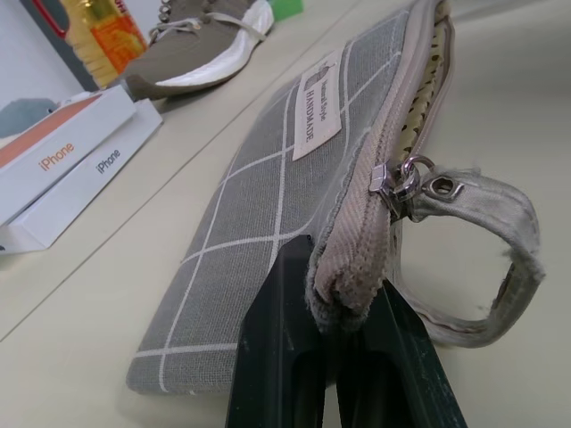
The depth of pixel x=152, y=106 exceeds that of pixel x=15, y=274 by 11.7 centimeters.
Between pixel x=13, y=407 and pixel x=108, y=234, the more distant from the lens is pixel x=108, y=234.
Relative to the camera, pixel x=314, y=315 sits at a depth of 6.2 centimeters.
